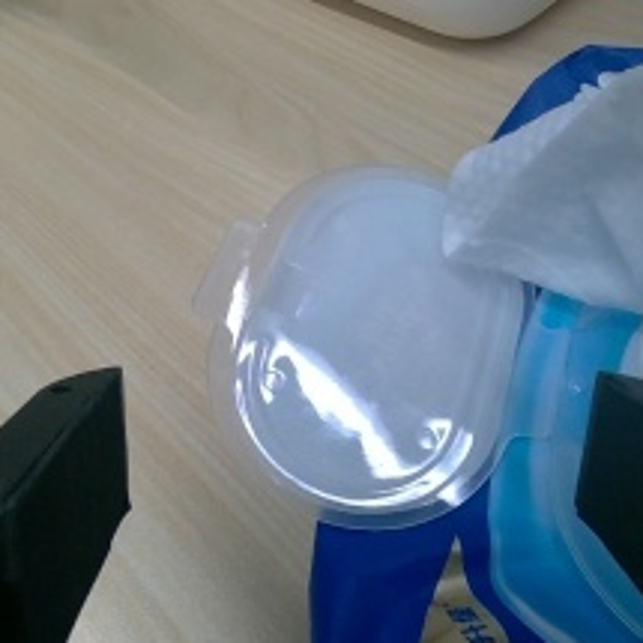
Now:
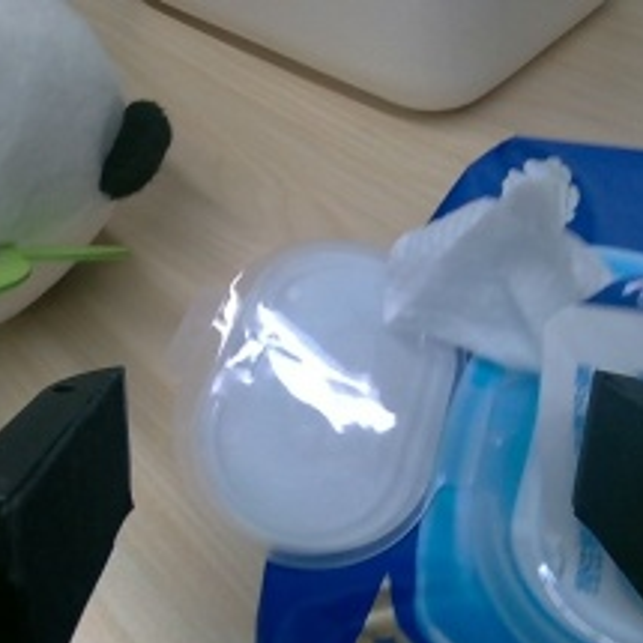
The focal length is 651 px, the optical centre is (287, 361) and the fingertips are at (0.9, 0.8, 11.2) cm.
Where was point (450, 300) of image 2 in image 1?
[523, 226]
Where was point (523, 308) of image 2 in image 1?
[615, 231]
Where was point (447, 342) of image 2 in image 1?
[514, 277]
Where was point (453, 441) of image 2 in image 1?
[524, 387]
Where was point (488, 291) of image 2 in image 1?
[570, 214]
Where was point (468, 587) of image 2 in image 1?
[550, 551]
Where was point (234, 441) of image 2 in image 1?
[275, 391]
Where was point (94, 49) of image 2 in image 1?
out of view
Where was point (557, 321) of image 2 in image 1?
out of view
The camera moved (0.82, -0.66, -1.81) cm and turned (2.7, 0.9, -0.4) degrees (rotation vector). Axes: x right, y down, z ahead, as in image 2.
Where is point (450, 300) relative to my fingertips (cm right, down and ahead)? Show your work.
In image 1: (523, 226)
Lens distortion: small
With the camera's turn undone = (523, 226) rotated by (-2.7, -0.9, 0.4) degrees = (510, 260)
Shift in x = 510 - 450 = 60 px
Pixels from centre = 510 - 287 = 223 px
Depth = (focal length * move right - pixels from centre * move ahead) / shift = (651 * 0.82 - 223 * (-1.81)) / 60 = (533.82 - (-403.63)) / 60 = 937.45 / 60 = 15.6 cm
Right of the camera = (x - centre x) * depth / focal length = (450 - 287) * 15.6 / 651 = 3.9 cm
Down from the camera = (y - centre y) * depth / focal length = (300 - 361) * 15.6 / 651 = -1.5 cm
Offset = (right, down, depth) - fingertips = (3.9, -1.5, 15.6) - (0.9, 0.8, 11.2) = (3.0, -2.3, 4.4) cm
Would closing now pinch that exact spot? no
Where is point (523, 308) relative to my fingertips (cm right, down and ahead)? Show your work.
In image 1: (615, 231)
Lens distortion: small
With the camera's turn undone = (615, 231) rotated by (-2.7, -0.9, 0.4) degrees = (600, 266)
Shift in x = 600 - 523 = 77 px
Pixels from centre = 600 - 287 = 313 px
Depth = (focal length * move right - pixels from centre * move ahead) / shift = (651 * 0.82 - 313 * (-1.81)) / 77 = (533.82 - (-566.53)) / 77 = 1100.35 / 77 = 14.3 cm
Right of the camera = (x - centre x) * depth / focal length = (523 - 287) * 14.3 / 651 = 5.2 cm
Down from the camera = (y - centre y) * depth / focal length = (308 - 361) * 14.3 / 651 = -1.2 cm
Offset = (right, down, depth) - fingertips = (5.2, -1.2, 14.3) - (0.9, 0.8, 11.2) = (4.3, -2.0, 3.1) cm
Would closing now pinch that exact spot? no
